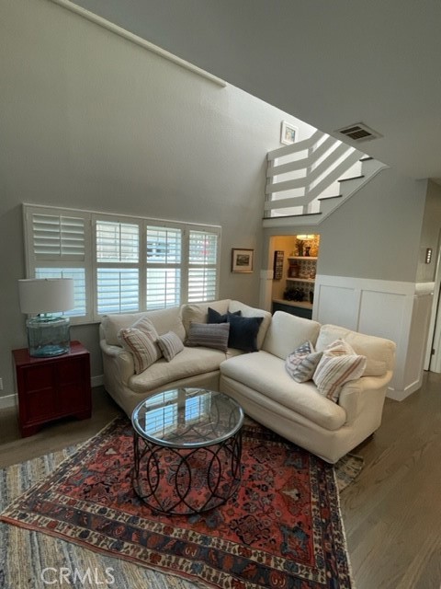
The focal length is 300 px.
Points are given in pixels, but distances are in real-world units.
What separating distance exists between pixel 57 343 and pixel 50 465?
104 cm

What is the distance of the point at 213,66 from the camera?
5.28 ft

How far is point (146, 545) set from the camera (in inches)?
64.8

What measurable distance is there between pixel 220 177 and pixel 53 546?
4.14 meters

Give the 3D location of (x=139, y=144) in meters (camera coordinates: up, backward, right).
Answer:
(1.72, -3.48, -0.94)

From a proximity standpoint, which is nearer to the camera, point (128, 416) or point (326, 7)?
point (326, 7)

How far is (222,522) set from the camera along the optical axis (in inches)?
71.2

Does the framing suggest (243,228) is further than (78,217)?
Yes

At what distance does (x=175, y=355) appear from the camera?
10.4ft

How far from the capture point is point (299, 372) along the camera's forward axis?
2662 millimetres

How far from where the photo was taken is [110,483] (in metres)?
2.06

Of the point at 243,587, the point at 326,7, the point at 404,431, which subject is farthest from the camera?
the point at 404,431

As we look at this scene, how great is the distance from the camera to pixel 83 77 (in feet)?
9.86

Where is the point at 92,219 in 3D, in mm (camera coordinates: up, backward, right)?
(806, -3252, -1380)

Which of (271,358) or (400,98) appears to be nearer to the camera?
(400,98)

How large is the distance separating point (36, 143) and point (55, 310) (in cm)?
161

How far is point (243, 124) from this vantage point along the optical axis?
4.43 metres

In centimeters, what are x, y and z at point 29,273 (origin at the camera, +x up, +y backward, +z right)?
(20, -294, -186)

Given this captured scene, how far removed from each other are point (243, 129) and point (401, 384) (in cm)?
398

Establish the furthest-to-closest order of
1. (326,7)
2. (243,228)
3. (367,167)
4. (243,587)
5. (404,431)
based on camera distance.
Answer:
(243,228) → (367,167) → (404,431) → (243,587) → (326,7)

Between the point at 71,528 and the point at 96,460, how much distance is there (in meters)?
0.59

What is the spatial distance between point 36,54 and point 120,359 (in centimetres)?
288

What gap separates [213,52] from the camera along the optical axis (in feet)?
4.90
